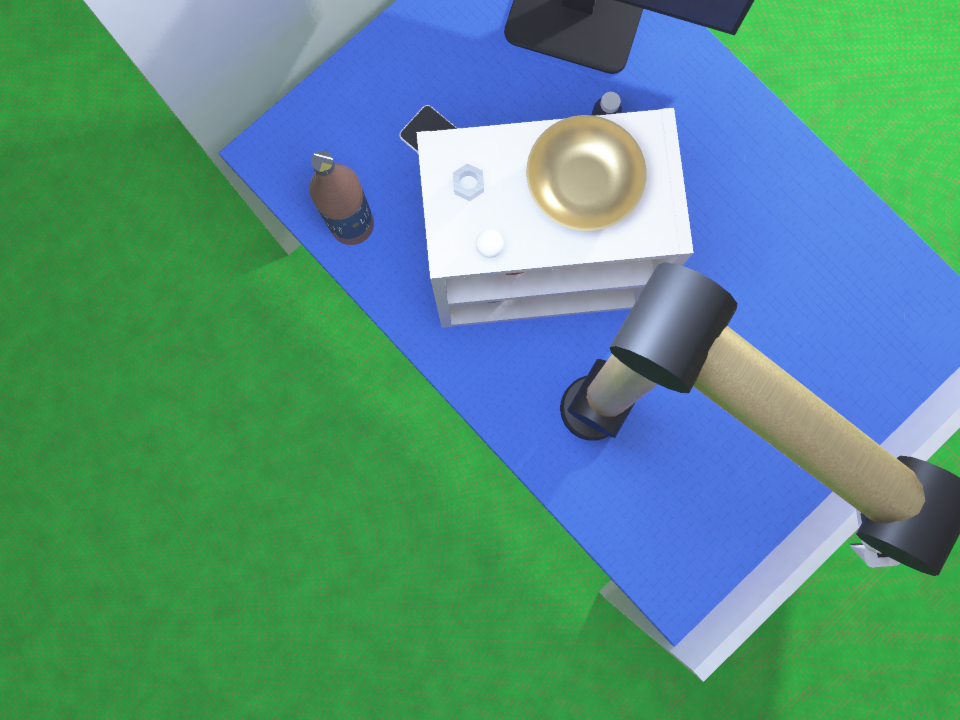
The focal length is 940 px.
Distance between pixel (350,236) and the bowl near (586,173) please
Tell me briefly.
A string stretched from pixel (350,236) to the bowl near (586,173) would measure 0.47 m.
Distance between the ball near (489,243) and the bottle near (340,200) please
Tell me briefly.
A string stretched from the ball near (489,243) to the bottle near (340,200) would measure 0.31 m.
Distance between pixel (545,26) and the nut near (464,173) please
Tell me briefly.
A string stretched from pixel (545,26) to the nut near (464,173) would measure 0.55 m.
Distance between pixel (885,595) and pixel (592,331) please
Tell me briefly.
A string stretched from pixel (885,595) to pixel (592,331) would measure 1.34 m.
